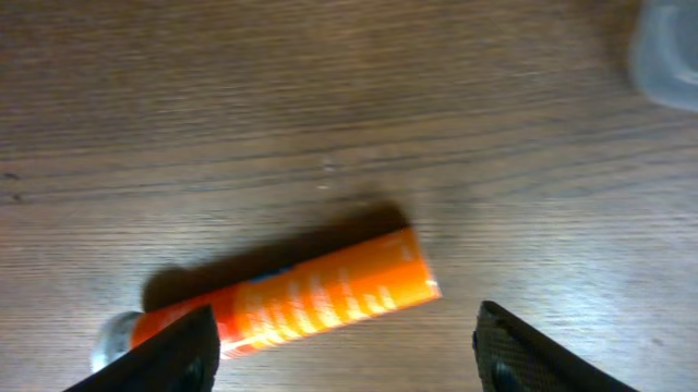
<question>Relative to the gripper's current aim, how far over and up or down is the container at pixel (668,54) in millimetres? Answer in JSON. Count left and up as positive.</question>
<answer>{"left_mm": -107, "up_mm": 63}</answer>
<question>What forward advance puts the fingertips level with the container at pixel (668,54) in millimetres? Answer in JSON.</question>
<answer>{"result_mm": 56}</answer>
